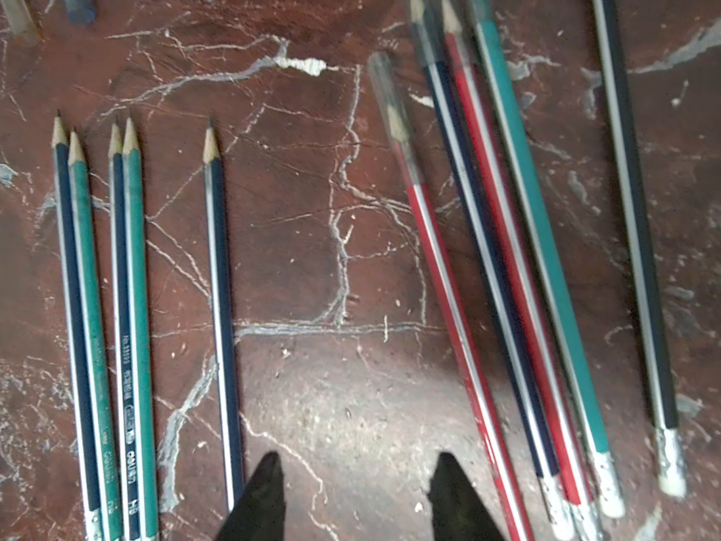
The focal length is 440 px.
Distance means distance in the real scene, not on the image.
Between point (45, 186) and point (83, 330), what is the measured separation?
68mm

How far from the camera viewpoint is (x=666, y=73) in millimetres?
138

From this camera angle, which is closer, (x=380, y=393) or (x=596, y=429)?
(x=596, y=429)

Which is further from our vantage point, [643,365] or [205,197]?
[205,197]

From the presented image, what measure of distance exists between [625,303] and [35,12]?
0.905ft

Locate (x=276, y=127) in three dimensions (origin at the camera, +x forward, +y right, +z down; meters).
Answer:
(0.172, -0.034, -0.054)

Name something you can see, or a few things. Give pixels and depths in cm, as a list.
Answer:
- pencils (492, 244): 15.0 cm

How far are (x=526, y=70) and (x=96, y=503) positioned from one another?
23.9 cm

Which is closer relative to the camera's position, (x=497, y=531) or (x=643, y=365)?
(x=497, y=531)

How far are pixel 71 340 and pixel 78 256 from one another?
3.4 centimetres

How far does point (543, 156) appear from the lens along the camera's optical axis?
0.489 ft

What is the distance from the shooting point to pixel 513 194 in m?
0.151

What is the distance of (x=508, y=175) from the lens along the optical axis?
151 millimetres

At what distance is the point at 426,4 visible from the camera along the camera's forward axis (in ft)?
0.482

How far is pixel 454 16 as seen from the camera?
0.144 meters

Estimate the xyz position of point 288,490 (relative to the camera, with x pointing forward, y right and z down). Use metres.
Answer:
(0.183, -0.029, 0.079)

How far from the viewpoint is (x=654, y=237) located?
14.3 cm

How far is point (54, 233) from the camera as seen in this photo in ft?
0.670
